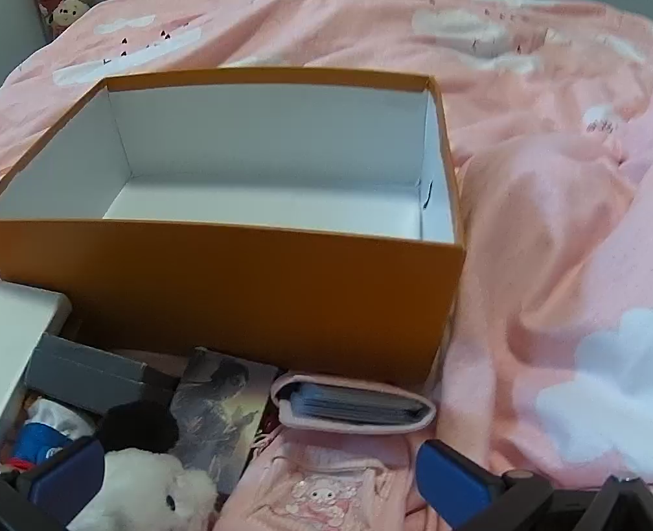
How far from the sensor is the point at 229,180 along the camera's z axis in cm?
43.9

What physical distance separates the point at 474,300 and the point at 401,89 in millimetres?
196

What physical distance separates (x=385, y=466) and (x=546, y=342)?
104 millimetres

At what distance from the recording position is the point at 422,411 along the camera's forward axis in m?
0.231

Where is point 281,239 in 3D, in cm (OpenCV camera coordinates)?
(-2.0, -1.2, 22.2)

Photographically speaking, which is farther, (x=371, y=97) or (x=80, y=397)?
(x=371, y=97)

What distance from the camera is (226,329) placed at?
0.274 metres

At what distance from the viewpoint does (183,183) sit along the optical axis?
17.13 inches

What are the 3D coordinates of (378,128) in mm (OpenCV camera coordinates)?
(45, -115, 396)

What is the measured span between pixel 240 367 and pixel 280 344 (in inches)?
1.18

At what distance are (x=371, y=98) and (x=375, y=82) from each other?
0.015 meters

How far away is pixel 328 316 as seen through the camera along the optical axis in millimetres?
249

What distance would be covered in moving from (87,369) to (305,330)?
0.121 meters

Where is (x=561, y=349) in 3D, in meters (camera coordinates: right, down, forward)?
(0.120, 0.037, 0.223)

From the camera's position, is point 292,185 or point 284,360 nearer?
point 284,360

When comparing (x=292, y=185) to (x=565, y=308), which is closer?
(x=565, y=308)

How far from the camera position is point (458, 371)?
240 mm

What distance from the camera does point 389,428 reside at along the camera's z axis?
0.741 ft

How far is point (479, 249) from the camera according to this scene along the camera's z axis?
0.877 feet

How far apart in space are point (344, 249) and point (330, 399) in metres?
0.074

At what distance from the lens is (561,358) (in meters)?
0.221
